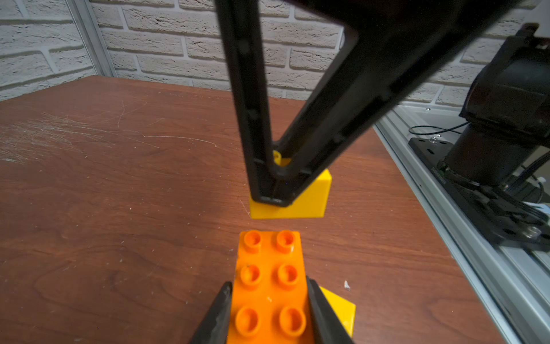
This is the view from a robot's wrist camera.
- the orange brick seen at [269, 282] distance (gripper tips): 0.7 centimeters
